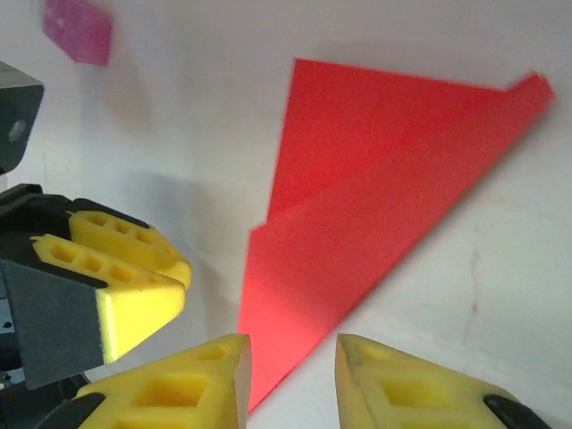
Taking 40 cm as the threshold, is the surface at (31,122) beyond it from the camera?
No.
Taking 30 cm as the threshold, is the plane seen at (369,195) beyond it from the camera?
No.
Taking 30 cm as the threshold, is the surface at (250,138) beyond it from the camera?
No.
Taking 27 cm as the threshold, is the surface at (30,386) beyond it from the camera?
No.
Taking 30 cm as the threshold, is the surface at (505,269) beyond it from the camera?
No.
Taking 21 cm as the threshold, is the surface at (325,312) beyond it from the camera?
No.
